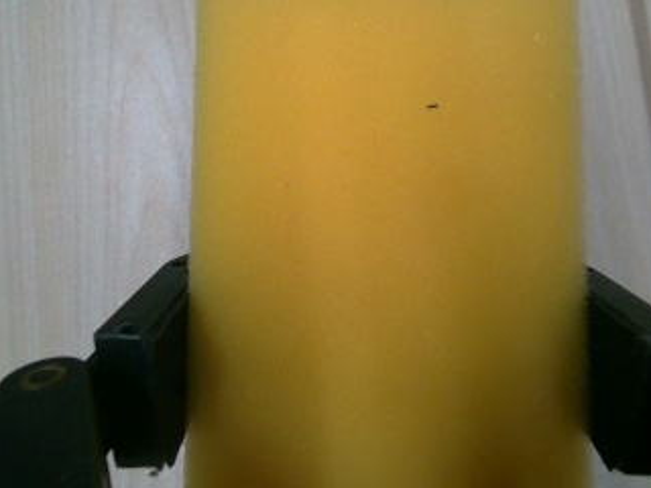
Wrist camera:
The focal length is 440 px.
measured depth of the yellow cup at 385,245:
0.068 m.
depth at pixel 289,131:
0.069 m.
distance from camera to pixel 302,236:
0.069 m.
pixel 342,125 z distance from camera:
0.068 m.
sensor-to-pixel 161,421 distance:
0.069 m.
